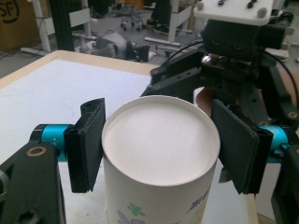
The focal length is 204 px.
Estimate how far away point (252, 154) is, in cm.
7.2
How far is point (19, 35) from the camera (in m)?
2.234
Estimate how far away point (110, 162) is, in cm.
8.2
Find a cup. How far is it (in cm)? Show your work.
Location: (159, 140)
Opposite edges: (103, 159), (217, 159)
Span in the image = 217 - 103 = 114 px
Actual span ≈ 4.8 cm
Depth = focal length × actual span / span in the image = 204 × 4.8 / 114 = 8.6 cm
